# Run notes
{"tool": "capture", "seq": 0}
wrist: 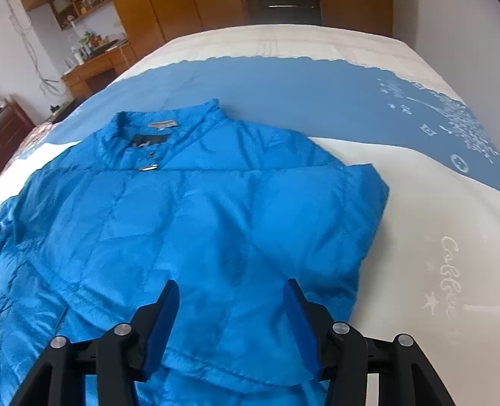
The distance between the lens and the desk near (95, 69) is 177.7 cm.
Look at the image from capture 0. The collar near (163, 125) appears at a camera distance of 28.7 cm.
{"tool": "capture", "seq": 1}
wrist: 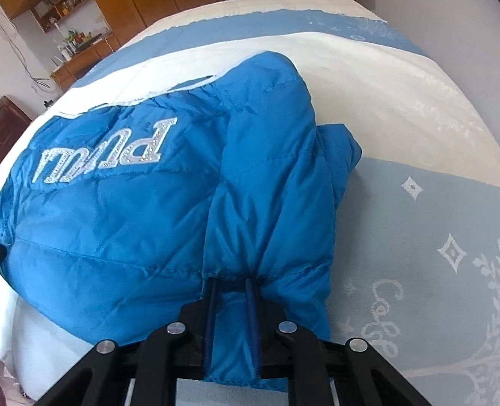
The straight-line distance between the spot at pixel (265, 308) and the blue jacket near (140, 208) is 10.2 cm.
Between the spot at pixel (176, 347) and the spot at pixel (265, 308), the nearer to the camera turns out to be the spot at pixel (176, 347).
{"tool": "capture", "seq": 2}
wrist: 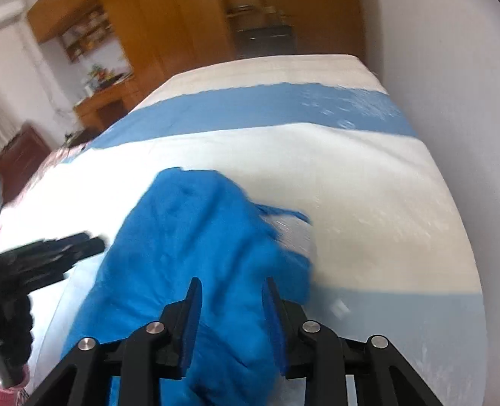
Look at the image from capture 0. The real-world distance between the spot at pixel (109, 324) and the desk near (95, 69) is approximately 274.3 cm.
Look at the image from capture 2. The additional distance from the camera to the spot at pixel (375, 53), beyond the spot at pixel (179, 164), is 123.7 cm.
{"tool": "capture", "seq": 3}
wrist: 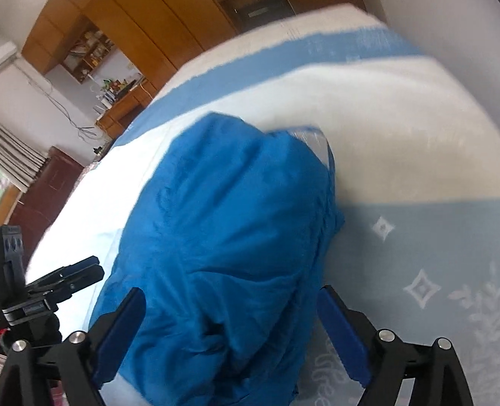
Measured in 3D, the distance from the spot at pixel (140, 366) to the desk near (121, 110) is 310.5 cm.
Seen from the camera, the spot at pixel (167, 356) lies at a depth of 10.3 cm.
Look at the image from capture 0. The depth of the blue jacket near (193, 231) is 16.0 cm.
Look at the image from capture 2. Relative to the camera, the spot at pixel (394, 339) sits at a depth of 17.7 cm.
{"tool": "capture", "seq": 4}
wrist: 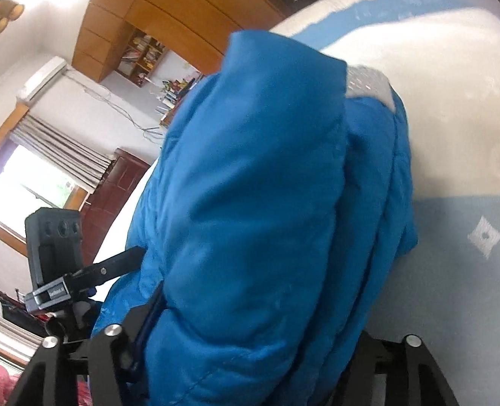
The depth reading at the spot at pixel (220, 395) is 4.8 cm.
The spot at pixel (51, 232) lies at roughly 15.1 cm from the camera.
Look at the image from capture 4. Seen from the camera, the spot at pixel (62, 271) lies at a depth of 15.4 cm.
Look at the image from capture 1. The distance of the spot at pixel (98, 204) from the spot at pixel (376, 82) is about 34.0 cm.
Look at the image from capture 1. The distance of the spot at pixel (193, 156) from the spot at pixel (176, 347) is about 13.1 cm.
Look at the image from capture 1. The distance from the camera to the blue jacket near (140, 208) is 14.0 cm.
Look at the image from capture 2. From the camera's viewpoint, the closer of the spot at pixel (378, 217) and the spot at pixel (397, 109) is the spot at pixel (378, 217).
